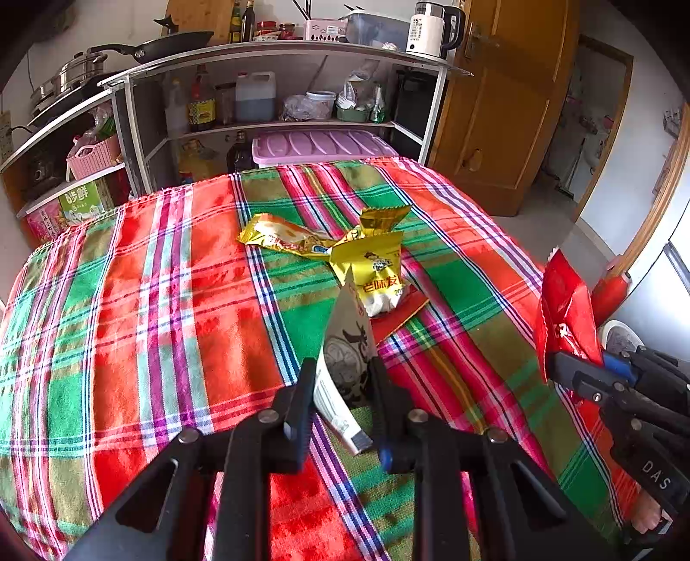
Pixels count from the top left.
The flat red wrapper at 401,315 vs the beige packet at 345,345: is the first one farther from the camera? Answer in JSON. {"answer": true}
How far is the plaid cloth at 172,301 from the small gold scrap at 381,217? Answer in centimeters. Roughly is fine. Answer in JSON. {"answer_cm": 14}
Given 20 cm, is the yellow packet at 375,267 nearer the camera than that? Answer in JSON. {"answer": true}
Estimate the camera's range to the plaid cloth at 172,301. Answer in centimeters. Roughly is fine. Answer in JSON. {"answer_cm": 14}
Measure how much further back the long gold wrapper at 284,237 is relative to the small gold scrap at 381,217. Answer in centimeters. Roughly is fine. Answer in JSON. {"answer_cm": 3}
